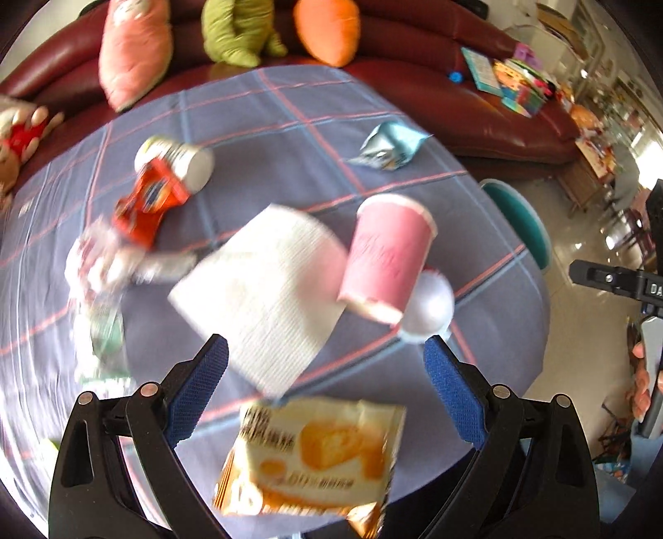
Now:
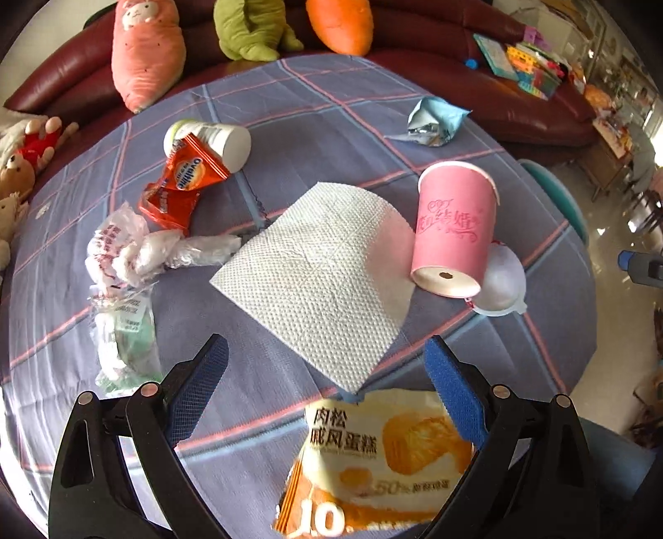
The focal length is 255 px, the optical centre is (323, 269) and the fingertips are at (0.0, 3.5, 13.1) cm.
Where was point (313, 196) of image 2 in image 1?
[260, 221]
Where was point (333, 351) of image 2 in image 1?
[261, 363]
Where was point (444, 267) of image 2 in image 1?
[367, 296]
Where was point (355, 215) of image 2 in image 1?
[294, 242]
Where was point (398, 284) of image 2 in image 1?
[325, 307]
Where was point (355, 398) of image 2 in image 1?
[284, 402]
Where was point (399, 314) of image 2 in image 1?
[323, 334]
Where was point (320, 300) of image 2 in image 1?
[254, 318]
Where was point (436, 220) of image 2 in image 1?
[363, 253]
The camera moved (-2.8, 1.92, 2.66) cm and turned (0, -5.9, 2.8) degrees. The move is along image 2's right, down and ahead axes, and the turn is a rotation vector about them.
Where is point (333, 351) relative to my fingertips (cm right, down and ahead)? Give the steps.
Match in image 1: (261, 363)
Lens distortion: too large to triangulate
Depth by eye ≈ 14.1 cm
Right of the camera ≈ 0.6 cm
Down from the camera ≈ 4.7 cm
Offset = (right, down, depth) - fingertips = (0.6, 4.7, 14.1) - (0.0, 3.5, 13.1) = (0.6, 1.2, 1.0) cm
Is that point where the fingertips would close? maybe
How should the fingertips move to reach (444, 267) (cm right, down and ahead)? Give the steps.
Match in image 1: (367, 296)
Lens distortion: too large to triangulate
Depth by eye ≈ 14.7 cm
Right of the camera ≈ 7.6 cm
Down from the camera ≈ -0.1 cm
Offset = (right, down, depth) - fingertips = (7.6, -0.1, 14.7) - (0.0, 3.5, 13.1) = (7.6, -3.6, 1.6) cm
Is that point where the fingertips would close? no
